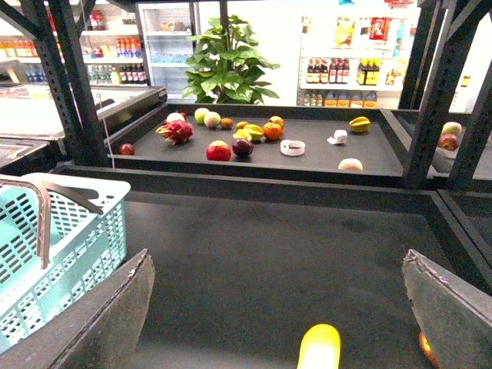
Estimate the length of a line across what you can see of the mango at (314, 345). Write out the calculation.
Physical size ≈ 6.6 cm
Edges: (300, 345), (340, 345)
Apparent size = 340 - 300 = 40 px
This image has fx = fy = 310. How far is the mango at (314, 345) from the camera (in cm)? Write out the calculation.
Distance from the camera = focal length · physical size / apparent size = 310 · 6.6 / 40 = 51.1 cm
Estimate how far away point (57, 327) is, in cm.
6.8
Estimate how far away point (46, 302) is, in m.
0.45
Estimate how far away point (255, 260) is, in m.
0.72
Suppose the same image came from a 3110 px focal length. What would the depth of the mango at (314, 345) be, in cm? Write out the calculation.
Distance from the camera = focal length · physical size / apparent size = 3110 · 6.6 / 40 = 513.1 cm
